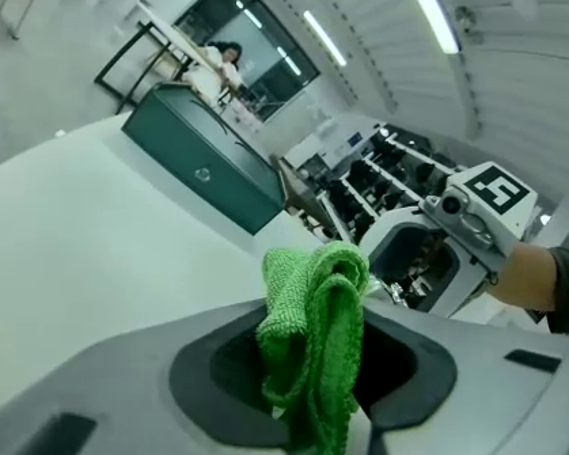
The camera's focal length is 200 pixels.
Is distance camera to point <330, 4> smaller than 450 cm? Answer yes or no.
yes
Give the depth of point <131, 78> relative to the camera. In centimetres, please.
Around 164.8 cm.
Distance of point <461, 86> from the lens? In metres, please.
Its depth is about 1.472 m.
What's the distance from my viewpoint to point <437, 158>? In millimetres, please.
1806 mm.
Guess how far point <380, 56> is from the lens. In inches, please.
Depth: 96.5 in.
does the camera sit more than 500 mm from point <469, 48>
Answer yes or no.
yes
